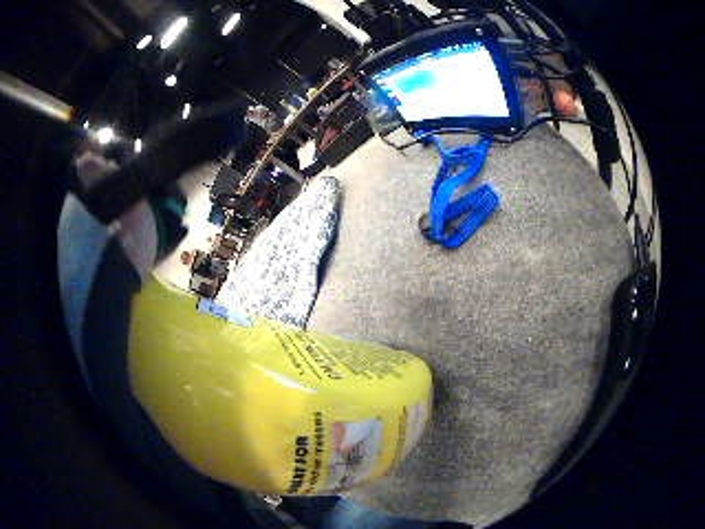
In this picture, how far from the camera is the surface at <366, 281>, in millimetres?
Roughly 139 millimetres from the viewpoint.
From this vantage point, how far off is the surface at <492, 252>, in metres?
It's about 0.082 metres away.
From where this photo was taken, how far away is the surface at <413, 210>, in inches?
The surface at <413, 210> sits about 5.2 inches away.
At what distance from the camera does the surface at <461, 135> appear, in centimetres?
The camera is 11.8 centimetres from the surface at <461, 135>.
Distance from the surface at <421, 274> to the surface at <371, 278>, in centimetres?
I'd say 4.4 centimetres.
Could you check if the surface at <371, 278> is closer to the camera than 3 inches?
no
